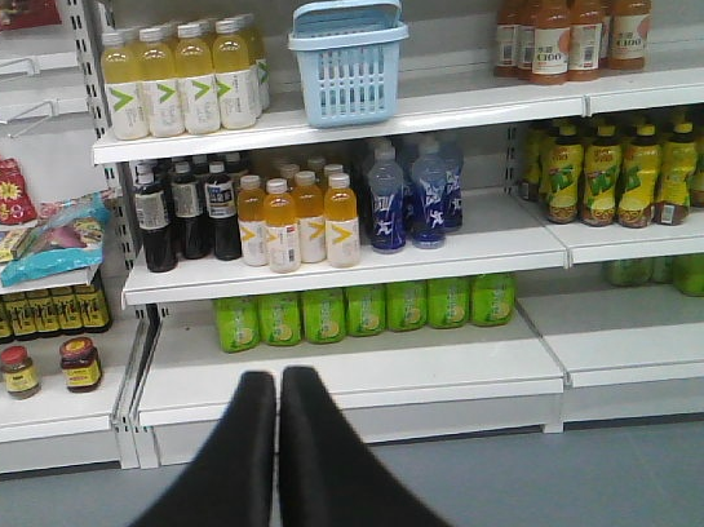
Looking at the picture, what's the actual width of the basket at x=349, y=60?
About 17 cm.
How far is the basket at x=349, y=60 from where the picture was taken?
About 106 cm.
